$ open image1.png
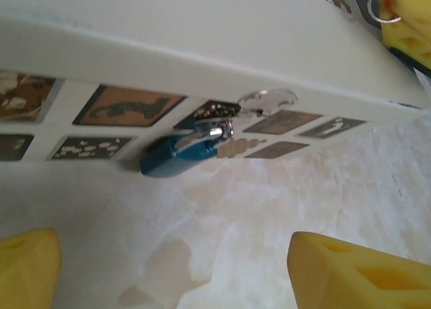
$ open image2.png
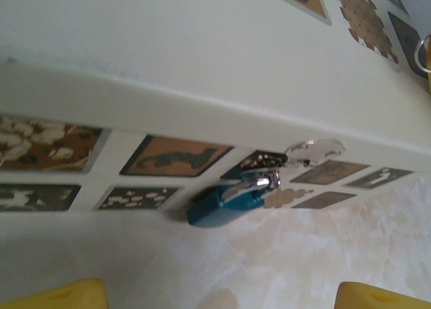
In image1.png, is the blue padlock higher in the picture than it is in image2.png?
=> yes
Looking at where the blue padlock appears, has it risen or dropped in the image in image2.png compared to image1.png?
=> dropped
